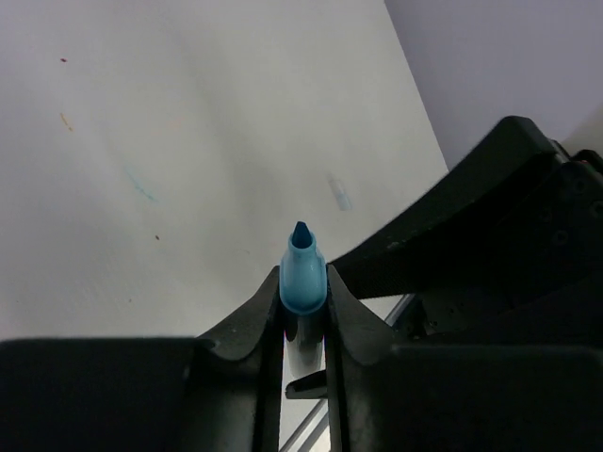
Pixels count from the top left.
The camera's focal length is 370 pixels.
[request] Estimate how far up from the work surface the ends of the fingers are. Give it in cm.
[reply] The drop is 16.1 centimetres.
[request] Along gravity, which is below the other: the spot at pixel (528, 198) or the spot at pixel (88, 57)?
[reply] It's the spot at pixel (88, 57).
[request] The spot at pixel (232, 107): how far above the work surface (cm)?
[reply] It's 0.0 centimetres up.
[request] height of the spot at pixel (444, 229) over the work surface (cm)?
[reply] Its height is 20.7 centimetres.
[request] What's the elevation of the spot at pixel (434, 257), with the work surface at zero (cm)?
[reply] It's 19.4 centimetres up.
